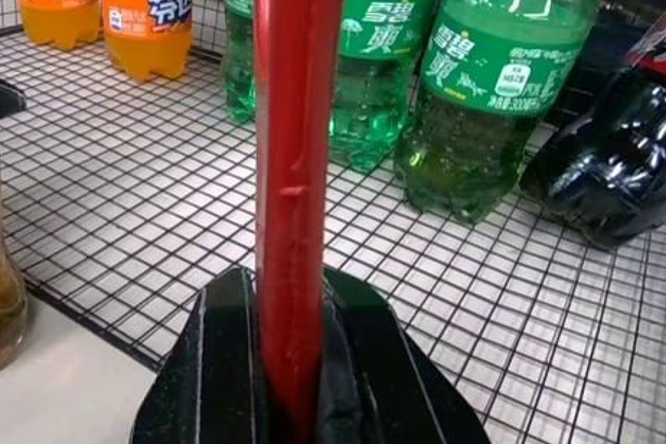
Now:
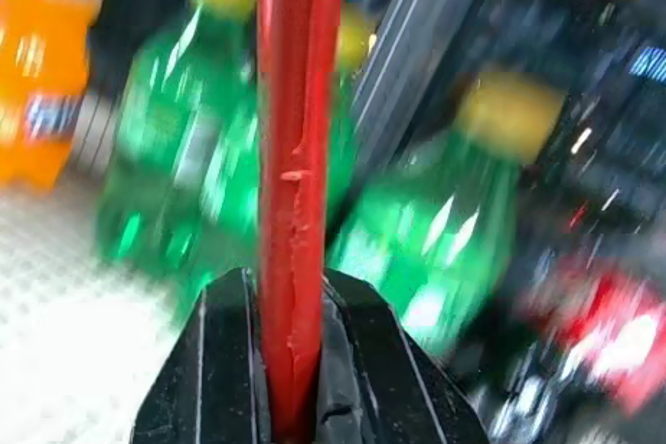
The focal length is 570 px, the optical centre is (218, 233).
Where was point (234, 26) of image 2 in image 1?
out of view
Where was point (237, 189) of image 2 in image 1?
hidden
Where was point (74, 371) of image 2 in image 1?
[227, 201]
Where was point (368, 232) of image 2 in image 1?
[452, 30]
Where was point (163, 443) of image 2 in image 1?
on the gripper
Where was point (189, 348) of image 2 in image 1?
on the gripper
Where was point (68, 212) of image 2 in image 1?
[201, 91]
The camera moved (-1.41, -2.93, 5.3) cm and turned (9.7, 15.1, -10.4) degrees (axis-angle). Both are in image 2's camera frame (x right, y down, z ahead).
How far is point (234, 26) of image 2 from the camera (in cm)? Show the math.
Same point in image 1: out of view, so can't triangulate
Depth by eye ≈ 25.1 cm
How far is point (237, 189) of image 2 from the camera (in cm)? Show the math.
Same point in image 1: hidden, so can't triangulate
Depth by eye ≈ 23.2 cm
